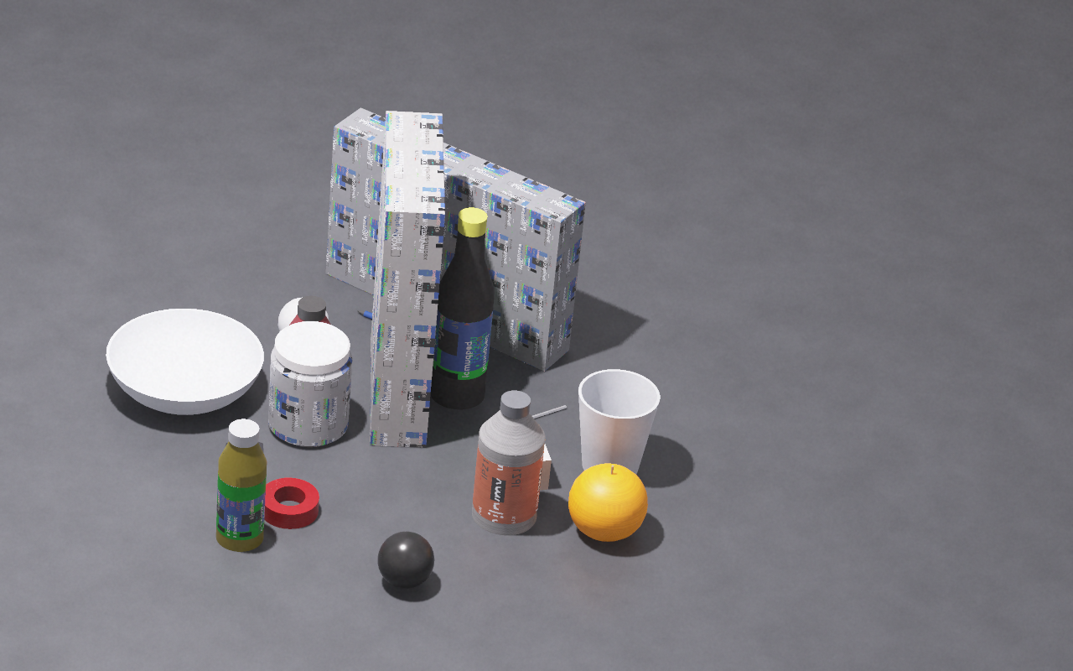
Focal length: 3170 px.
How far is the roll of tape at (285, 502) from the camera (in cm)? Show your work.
Actual size ≈ 5.4 cm
Endpoints: (265, 502), (317, 504)
Size in the image = √((317 - 265)² + (504 - 502)²) = 52 px
Depth = focal length × actual size / size in the image = 3170 × 5.4 / 52 = 329.2 cm
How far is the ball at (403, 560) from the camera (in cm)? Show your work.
Actual size ≈ 5.6 cm
Endpoints: (380, 572), (431, 547)
Size in the image = √((431 - 380)² + (572 - 547)²) = 57 px
Depth = focal length × actual size / size in the image = 3170 × 5.6 / 57 = 311.4 cm
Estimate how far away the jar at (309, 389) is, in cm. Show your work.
Actual size ≈ 13.1 cm
Endpoints: (307, 446), (313, 322)
Size in the image = √((313 - 307)² + (446 - 322)²) = 124 px
Depth = focal length × actual size / size in the image = 3170 × 13.1 / 124 = 334.9 cm
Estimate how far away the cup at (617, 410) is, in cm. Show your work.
Actual size ≈ 10.2 cm
Endpoints: (613, 463), (621, 370)
Size in the image = √((621 - 613)² + (463 - 370)²) = 93 px
Depth = focal length × actual size / size in the image = 3170 × 10.2 / 93 = 347.7 cm
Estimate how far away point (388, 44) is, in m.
4.021
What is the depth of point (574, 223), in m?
3.398
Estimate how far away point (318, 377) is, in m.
3.280
